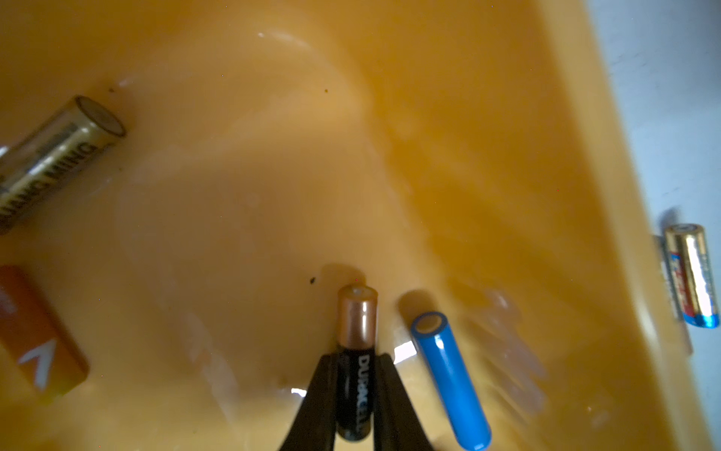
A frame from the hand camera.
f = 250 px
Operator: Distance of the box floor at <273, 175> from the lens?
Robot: Roughly 3.5 inches.
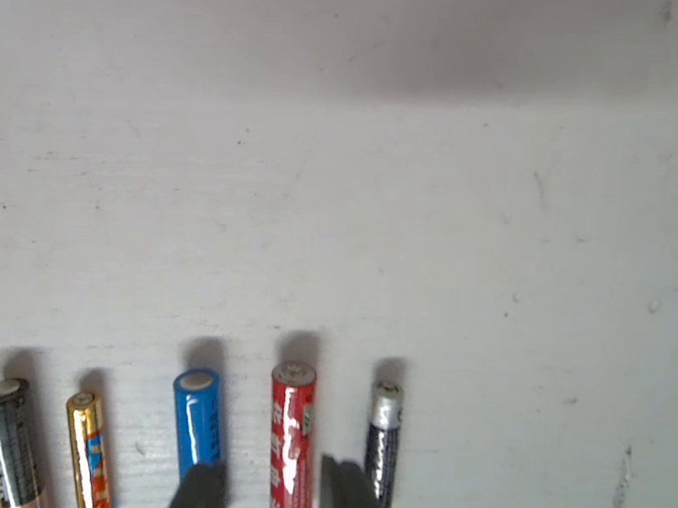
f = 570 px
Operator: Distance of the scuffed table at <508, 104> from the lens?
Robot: Roughly 6.4 inches.
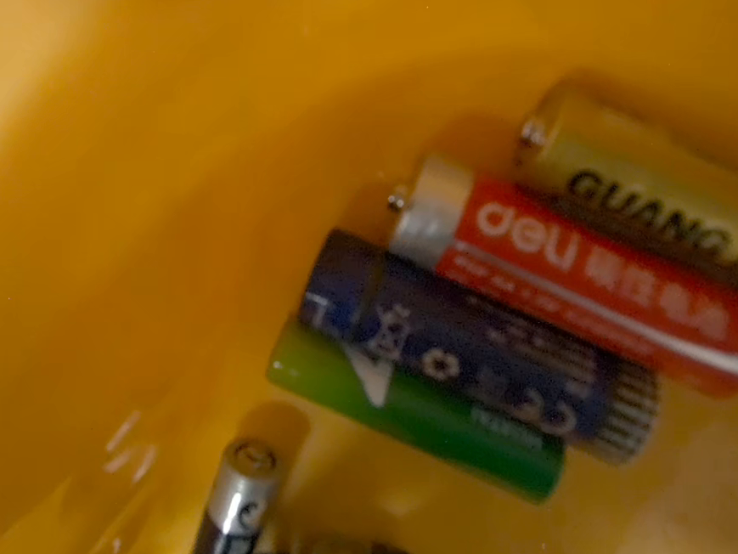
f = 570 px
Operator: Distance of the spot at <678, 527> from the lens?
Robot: Roughly 3.6 inches.
